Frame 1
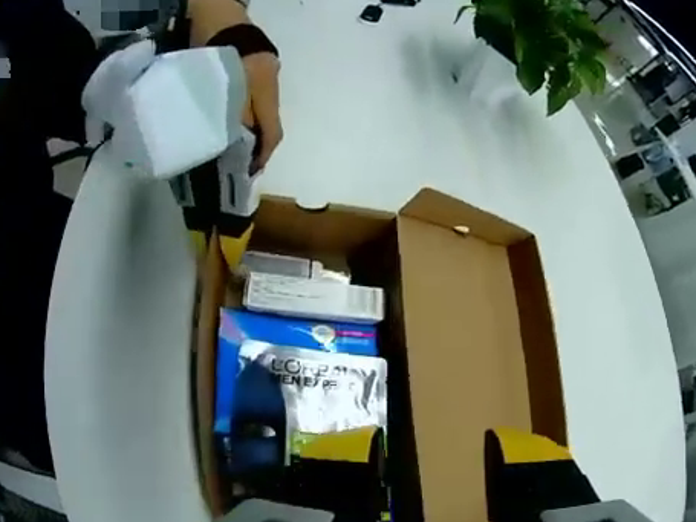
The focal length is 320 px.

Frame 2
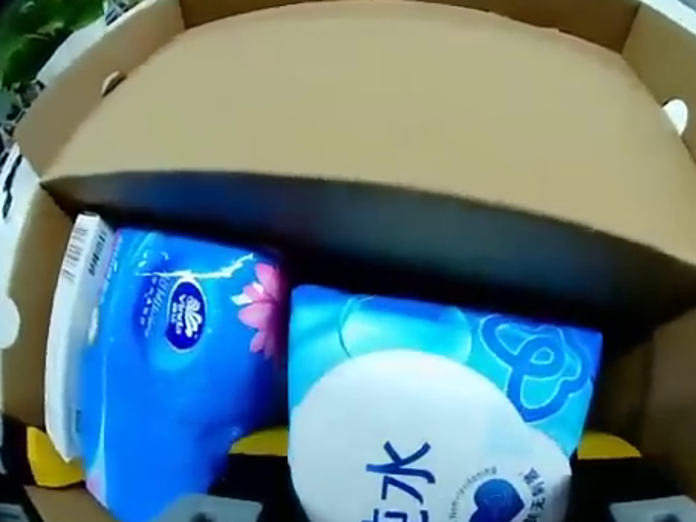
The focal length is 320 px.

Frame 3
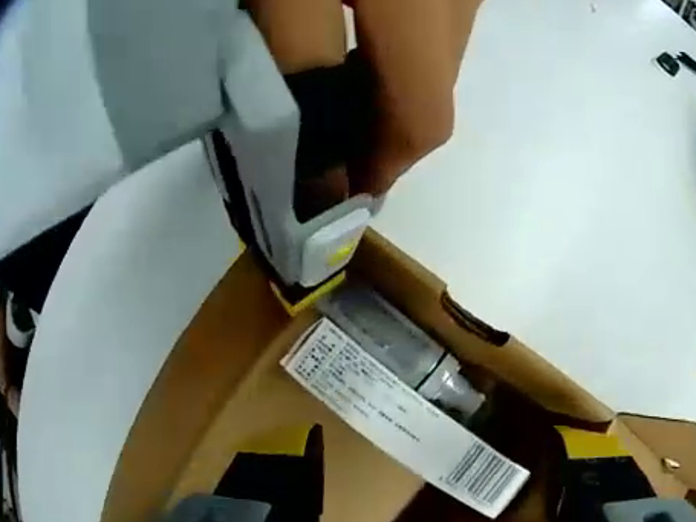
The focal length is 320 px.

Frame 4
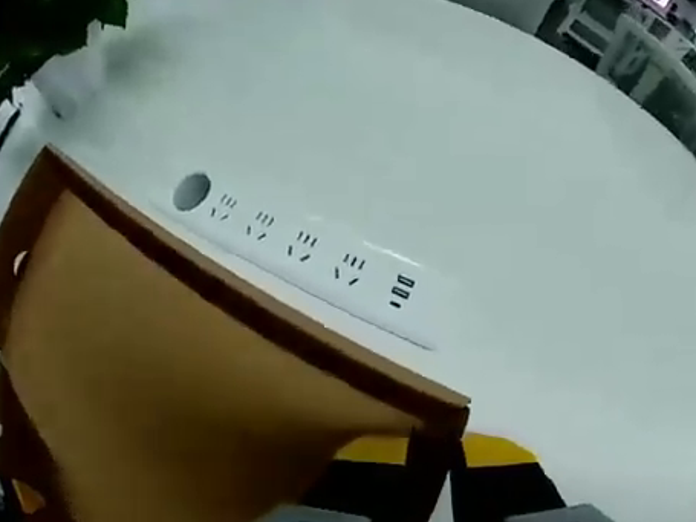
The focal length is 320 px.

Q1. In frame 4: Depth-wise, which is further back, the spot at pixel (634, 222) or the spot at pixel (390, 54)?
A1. the spot at pixel (390, 54)

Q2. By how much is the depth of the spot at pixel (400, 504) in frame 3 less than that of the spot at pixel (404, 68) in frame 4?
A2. 197 mm

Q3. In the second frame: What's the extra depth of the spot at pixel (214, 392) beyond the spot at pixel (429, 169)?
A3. 25 mm

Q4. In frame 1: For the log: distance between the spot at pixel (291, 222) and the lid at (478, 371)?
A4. 216 mm

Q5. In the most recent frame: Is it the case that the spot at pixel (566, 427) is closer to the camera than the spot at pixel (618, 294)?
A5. yes

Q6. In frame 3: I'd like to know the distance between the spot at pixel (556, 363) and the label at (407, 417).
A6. 129 mm

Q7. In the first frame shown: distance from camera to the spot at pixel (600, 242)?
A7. 526 mm

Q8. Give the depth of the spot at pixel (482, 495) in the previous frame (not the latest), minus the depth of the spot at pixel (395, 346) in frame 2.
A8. 23 mm

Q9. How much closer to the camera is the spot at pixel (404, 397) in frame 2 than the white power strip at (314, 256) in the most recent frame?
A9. 183 mm

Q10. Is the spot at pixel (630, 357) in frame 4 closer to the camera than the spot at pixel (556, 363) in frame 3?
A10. no

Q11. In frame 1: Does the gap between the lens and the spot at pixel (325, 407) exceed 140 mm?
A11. yes

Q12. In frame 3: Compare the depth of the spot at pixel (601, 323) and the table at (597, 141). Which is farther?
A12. the table at (597, 141)

